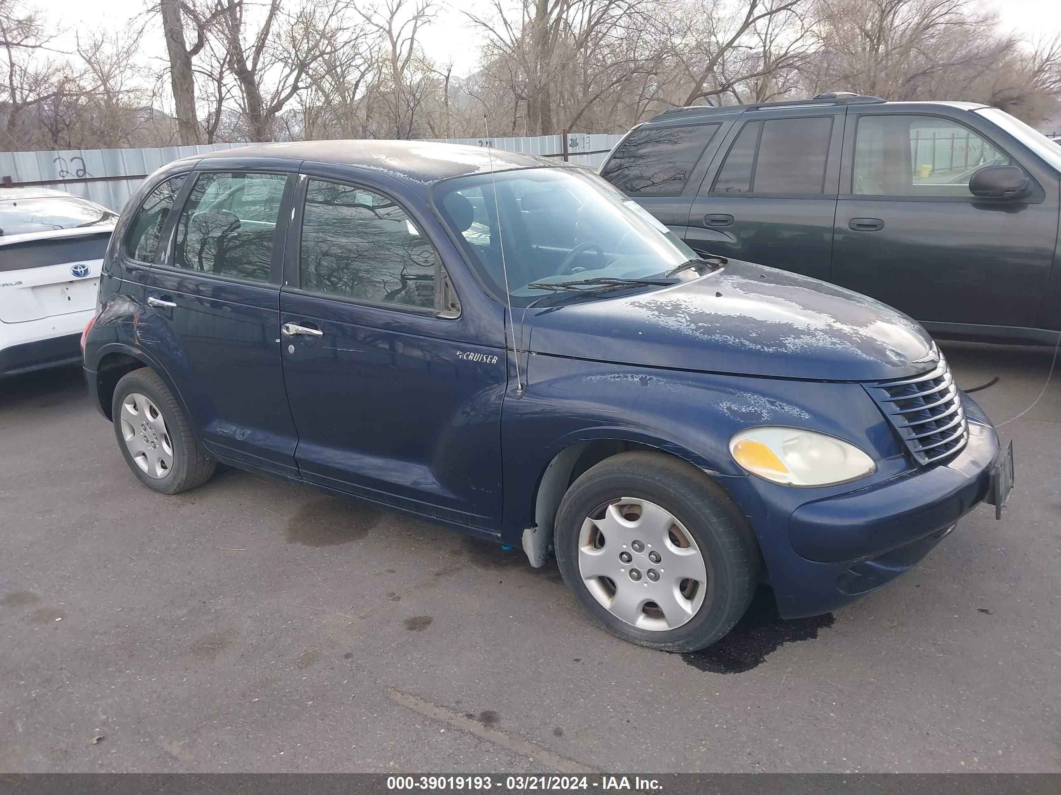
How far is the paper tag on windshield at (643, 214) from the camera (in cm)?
434.4
